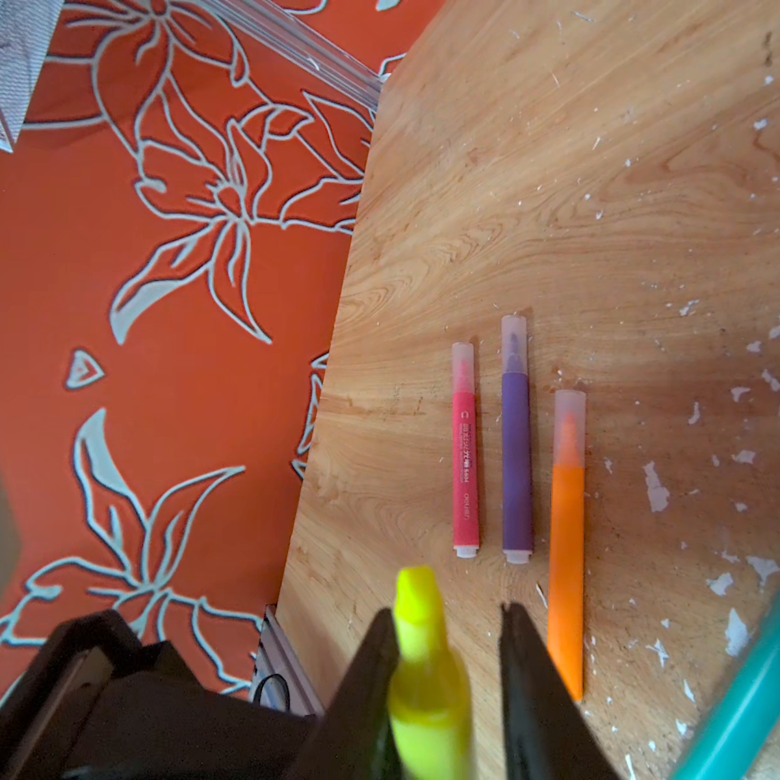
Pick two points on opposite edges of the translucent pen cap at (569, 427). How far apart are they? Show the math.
Physical span ≈ 3.6 cm
Edges: (568, 466), (570, 390)
Apparent span = √((570 - 568)² + (466 - 390)²) = 76 px
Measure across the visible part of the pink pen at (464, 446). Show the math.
Physical span ≈ 13.5 cm
Edges: (464, 342), (466, 557)
Apparent span = √((466 - 464)² + (557 - 342)²) = 215 px
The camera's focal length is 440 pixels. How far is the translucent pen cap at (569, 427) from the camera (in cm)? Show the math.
Distance = focal length × physical span / apparent span = 440 × 3.6 / 76 = 20.8 cm
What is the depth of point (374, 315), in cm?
48.9
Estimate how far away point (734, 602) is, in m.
0.155
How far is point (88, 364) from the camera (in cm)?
49.2
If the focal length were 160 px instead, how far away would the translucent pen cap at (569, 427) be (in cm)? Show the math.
Distance = focal length × physical span / apparent span = 160 × 3.6 / 76 = 7.6 cm
